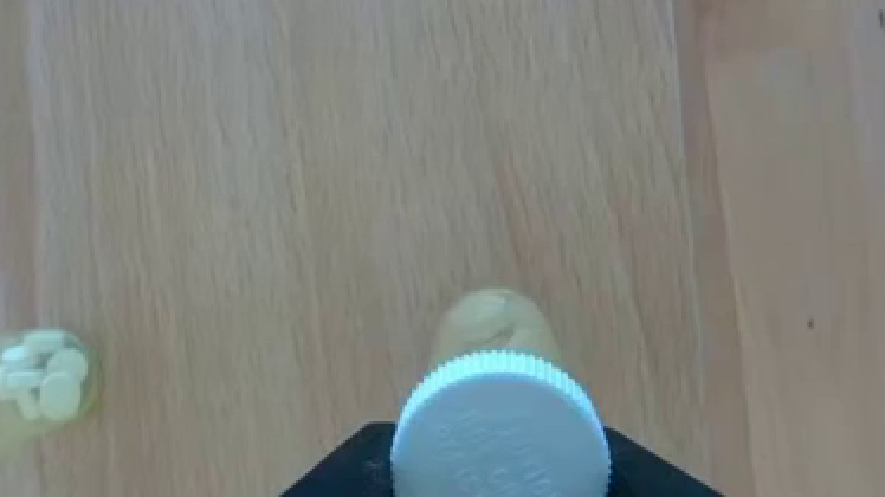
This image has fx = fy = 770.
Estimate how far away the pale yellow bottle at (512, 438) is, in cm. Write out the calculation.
Real size ≈ 2.5 cm
Edges: (411, 394), (606, 479)
Size in the image = √((606 − 411)² + (479 − 394)²) = 213 px
Depth = focal length × real size / size in the image = 770 × 2.5 / 213 = 9.0 cm
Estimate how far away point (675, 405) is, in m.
0.151
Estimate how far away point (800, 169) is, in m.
0.275
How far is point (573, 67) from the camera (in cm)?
14.7
